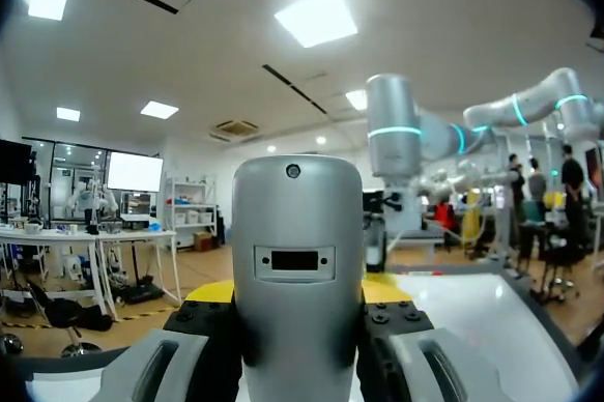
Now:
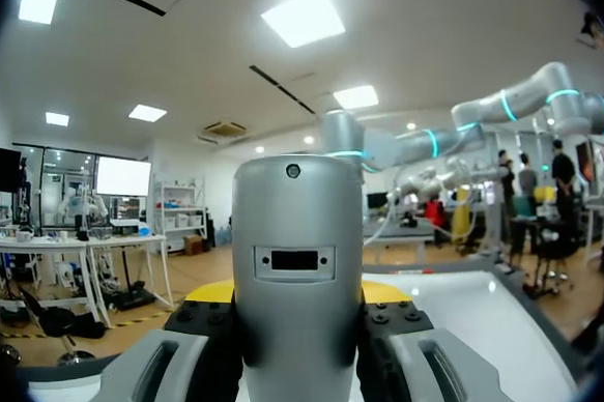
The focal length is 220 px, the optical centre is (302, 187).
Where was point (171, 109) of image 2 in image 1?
[183, 106]
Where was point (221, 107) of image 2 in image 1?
[233, 105]
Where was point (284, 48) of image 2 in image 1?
[297, 48]
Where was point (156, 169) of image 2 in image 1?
[168, 165]
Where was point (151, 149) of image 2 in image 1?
[163, 146]
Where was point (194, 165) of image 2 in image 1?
[205, 162]
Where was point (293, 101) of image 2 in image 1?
[306, 100]
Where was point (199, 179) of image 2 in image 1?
[210, 177]
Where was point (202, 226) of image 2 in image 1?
[212, 223]
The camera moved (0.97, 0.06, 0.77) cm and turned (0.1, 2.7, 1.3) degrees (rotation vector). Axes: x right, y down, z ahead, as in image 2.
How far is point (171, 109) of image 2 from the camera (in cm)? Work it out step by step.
In image 1: (183, 106)
Lens distortion: too large to triangulate
Depth: about 302.0 cm
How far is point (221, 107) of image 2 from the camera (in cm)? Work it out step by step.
In image 1: (233, 105)
Lens distortion: too large to triangulate
Depth: about 327.7 cm
